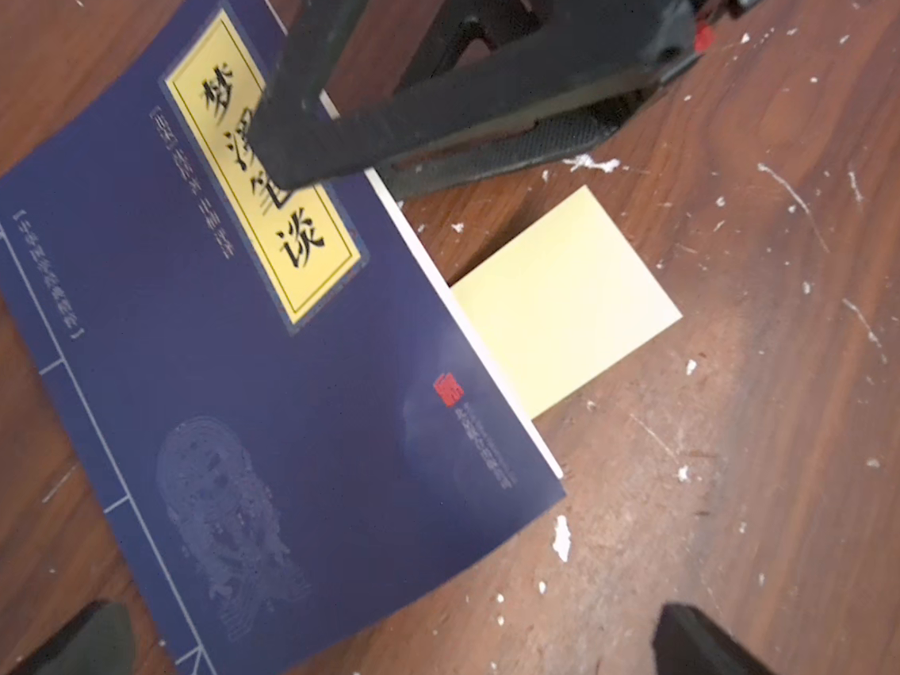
Query: The book, relative to the gripper: left side or right side?
Result: Left.
Query: find the forward offset of the book from the fingertips along the approach axis
[mm]
Result: 71 millimetres.
